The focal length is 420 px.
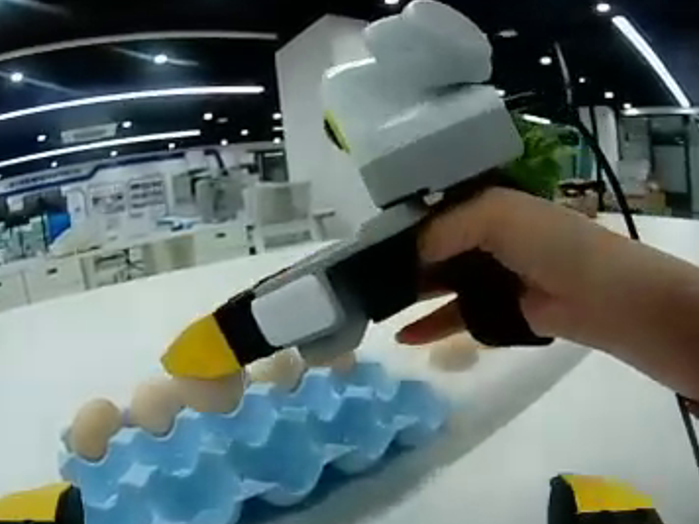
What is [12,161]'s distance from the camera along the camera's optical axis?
14.468 feet

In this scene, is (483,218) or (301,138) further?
(301,138)

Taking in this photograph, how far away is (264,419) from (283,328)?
12.3cm

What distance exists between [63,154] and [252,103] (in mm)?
2837

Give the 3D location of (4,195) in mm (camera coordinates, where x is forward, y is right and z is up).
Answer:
(4359, -4824, 1074)

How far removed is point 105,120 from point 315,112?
328.6 centimetres

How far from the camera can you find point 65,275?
2.171 metres

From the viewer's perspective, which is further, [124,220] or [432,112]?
[124,220]

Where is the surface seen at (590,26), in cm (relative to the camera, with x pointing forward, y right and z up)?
(363.8, 282.3, 273.4)

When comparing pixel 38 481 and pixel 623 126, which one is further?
pixel 623 126

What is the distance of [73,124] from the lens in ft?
15.460

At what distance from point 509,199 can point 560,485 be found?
0.102 meters

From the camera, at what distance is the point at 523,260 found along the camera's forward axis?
0.488ft

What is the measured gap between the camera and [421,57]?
0.138m

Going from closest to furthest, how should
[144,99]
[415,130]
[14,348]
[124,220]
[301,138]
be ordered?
[415,130] < [14,348] < [124,220] < [301,138] < [144,99]

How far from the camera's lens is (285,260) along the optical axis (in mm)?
1050

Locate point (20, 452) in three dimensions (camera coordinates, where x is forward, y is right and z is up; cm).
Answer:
(23.4, -26.7, -15.3)

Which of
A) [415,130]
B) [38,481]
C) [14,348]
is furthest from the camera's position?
[14,348]

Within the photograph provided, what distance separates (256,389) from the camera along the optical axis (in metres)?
0.264

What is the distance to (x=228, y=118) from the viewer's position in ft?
18.469

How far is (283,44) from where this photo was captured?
4.048 meters

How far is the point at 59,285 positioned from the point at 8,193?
12.863 feet

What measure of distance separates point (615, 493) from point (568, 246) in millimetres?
91
